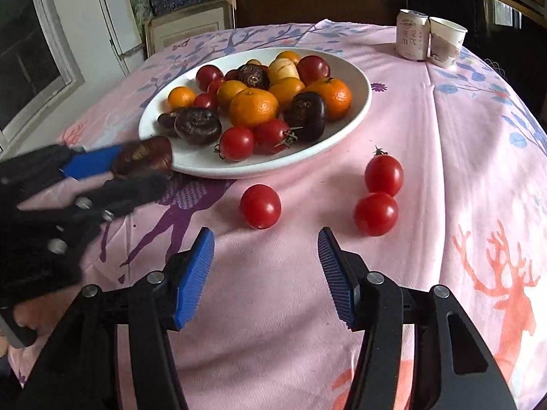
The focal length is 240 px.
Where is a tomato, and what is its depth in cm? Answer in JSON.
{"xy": [260, 204], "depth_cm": 15.4}
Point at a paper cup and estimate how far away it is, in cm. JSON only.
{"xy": [447, 34], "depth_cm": 25.6}
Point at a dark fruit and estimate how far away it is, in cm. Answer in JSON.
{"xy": [198, 126], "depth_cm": 21.0}
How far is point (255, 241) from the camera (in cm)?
15.9
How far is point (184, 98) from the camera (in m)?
0.258
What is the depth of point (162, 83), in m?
0.404
